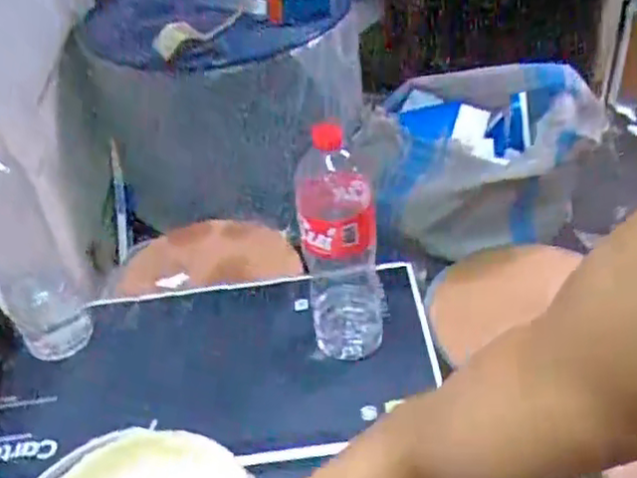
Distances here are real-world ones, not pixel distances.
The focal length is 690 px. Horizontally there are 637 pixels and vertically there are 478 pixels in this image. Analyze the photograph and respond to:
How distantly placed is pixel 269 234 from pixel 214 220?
125 mm

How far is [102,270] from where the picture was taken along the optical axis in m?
1.610

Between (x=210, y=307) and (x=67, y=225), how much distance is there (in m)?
0.618

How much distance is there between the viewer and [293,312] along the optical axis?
1.017 m

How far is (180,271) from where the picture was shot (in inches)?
62.58

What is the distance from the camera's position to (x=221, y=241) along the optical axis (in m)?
1.568

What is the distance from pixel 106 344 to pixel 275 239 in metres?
0.592

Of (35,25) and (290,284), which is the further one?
(35,25)

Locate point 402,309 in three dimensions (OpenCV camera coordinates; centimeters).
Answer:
(11.9, 9.9, 97.5)

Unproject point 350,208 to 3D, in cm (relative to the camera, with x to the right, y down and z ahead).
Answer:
(4.0, -3.7, 84.7)

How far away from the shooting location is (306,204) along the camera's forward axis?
83.9 centimetres

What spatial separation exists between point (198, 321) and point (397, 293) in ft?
0.995

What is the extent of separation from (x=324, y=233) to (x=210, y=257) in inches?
34.00

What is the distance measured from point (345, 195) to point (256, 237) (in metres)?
0.755

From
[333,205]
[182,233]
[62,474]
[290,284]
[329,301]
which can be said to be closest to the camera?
[62,474]

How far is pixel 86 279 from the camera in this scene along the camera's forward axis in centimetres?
161.4

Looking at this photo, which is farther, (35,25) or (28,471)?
(35,25)

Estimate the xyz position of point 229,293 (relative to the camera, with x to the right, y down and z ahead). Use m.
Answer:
(-0.132, 0.081, 1.033)

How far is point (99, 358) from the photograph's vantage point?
1.026 m

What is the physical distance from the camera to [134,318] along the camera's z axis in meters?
1.031

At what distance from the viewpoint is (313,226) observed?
2.506 ft

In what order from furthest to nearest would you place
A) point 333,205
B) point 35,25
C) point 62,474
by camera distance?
point 35,25 → point 333,205 → point 62,474

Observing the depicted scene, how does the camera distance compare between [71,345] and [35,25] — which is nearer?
[71,345]
